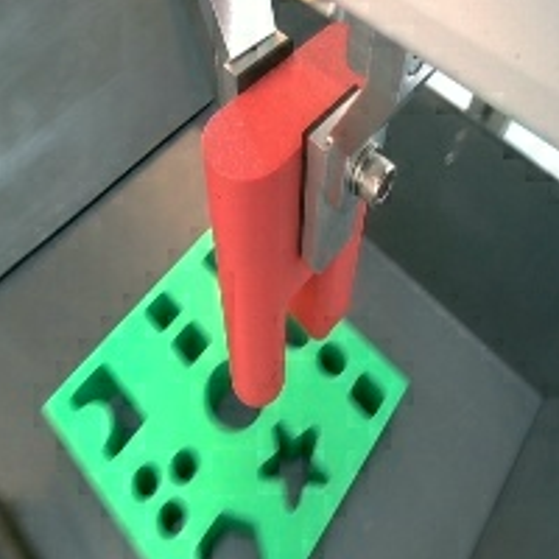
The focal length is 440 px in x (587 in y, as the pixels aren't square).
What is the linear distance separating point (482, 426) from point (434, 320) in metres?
0.10

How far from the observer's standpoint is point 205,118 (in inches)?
23.69

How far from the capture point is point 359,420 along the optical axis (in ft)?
1.23

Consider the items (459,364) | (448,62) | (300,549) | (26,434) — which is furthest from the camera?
(459,364)

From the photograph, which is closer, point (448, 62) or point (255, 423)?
point (448, 62)

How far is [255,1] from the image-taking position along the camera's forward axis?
126 millimetres

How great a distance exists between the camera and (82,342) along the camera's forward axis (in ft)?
1.47

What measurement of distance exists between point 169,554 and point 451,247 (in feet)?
1.13

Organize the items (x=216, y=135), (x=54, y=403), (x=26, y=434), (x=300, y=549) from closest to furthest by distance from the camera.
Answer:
(x=216, y=135), (x=300, y=549), (x=54, y=403), (x=26, y=434)

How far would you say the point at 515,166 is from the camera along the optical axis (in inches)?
15.17

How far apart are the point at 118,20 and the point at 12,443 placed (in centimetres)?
38.9

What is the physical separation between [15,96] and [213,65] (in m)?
0.25

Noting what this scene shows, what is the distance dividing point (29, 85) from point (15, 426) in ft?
0.94

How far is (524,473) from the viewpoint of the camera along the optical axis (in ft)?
1.30

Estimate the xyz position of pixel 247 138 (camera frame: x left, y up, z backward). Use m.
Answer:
(0.009, 0.028, -0.118)

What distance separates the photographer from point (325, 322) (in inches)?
7.84

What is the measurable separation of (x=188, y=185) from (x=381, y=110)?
466 millimetres

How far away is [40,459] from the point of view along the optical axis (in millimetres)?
396

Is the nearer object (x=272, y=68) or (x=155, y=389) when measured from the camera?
(x=272, y=68)

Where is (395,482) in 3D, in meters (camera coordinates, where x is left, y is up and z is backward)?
(-0.108, -0.142, -0.403)

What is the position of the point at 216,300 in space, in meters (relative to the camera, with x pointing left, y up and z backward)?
(0.061, -0.015, -0.420)

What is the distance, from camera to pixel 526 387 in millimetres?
450
